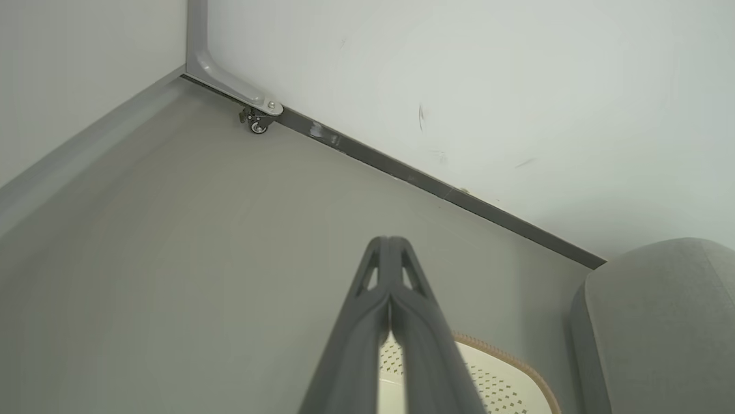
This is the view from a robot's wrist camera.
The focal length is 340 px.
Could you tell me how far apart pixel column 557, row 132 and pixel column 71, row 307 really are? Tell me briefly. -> About 0.851 m, straight-line.
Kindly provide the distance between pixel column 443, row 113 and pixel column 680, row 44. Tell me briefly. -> Just about 0.421 m.
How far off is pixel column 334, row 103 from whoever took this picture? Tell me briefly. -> Estimated at 0.733 m.
